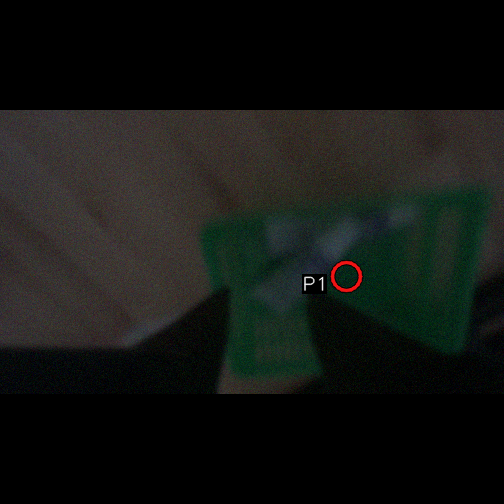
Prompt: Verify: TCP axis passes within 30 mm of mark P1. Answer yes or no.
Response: no

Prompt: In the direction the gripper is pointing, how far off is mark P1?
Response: 86 mm

